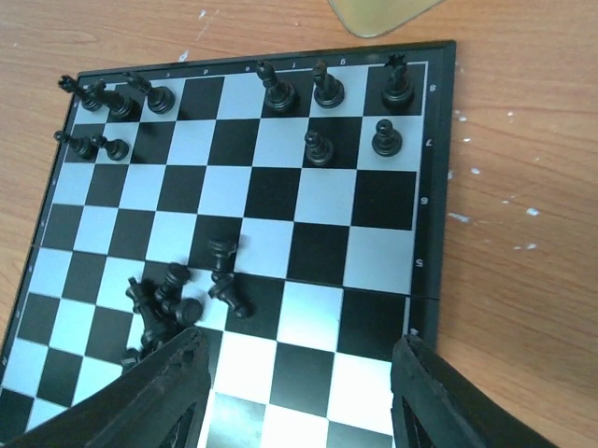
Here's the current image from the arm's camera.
1. How far does point (248, 240) lie from the point of view of this shot? Answer in centimeters. Tell me briefly.
Looking through the camera, point (248, 240) is about 21.0 cm away.
2. Tell me: point (305, 39) or point (343, 404), which is nearer the camera? Tell me briefly.
Between point (305, 39) and point (343, 404), the one closer to the camera is point (343, 404).
3. Between point (408, 38) and point (412, 431), which is further from where the shot was taken? Tell me briefly.
Between point (412, 431) and point (408, 38), the object deeper in the scene is point (408, 38).
4. Please compute the straight-line distance between point (415, 403) and point (248, 240). Answer in centimeters. Tell me briefly.
Taking depth into account, point (415, 403) and point (248, 240) are 14.8 cm apart.
5. In the actual world, point (443, 57) is how far from point (408, 38)? Answer in centimeters. Tell me briefly.
From point (443, 57) to point (408, 38) it is 3.7 cm.
6. camera to point (443, 57) distance pls
Answer in centimeters. Tell me briefly.
The z-distance from the camera to point (443, 57) is 19.9 cm.
7. Need depth of point (415, 403) from the camera. Answer in centimeters. Tell me briefly.
From where the picture was taken, point (415, 403) is about 7.5 cm away.
8. How far is point (412, 431) from point (343, 404)? Answer in centimeters. Tell me briefly.
From point (412, 431) to point (343, 404) it is 10.6 cm.
